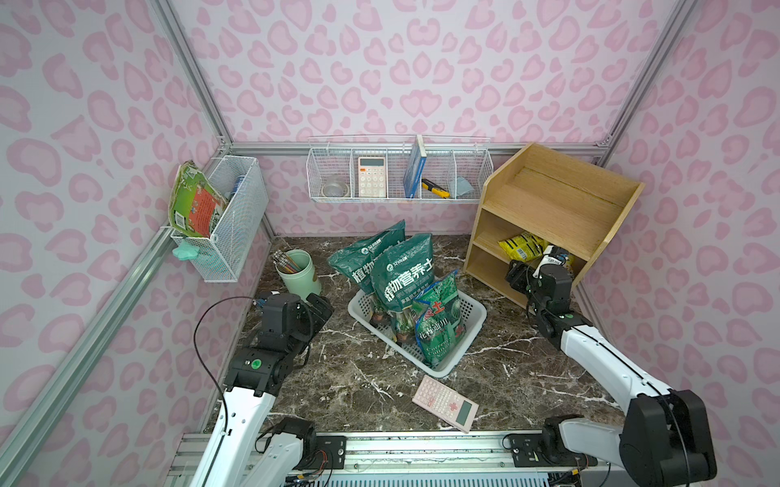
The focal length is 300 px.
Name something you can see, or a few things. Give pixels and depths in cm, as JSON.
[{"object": "blue book", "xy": [415, 167], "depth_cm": 88.1}, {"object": "green red seed packet", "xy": [196, 206], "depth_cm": 74.8}, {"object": "pink calculator", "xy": [448, 404], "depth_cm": 80.9}, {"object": "white orange calculator", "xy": [371, 170], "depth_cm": 95.5}, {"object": "mint green star hook", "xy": [184, 251], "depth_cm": 63.6}, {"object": "clear glass bowl", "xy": [329, 190], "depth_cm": 98.4}]
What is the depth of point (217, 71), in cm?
81.4
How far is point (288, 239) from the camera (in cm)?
124.6
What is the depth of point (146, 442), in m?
0.675
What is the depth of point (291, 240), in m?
1.234
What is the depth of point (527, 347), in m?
0.922
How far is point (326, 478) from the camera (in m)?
0.712
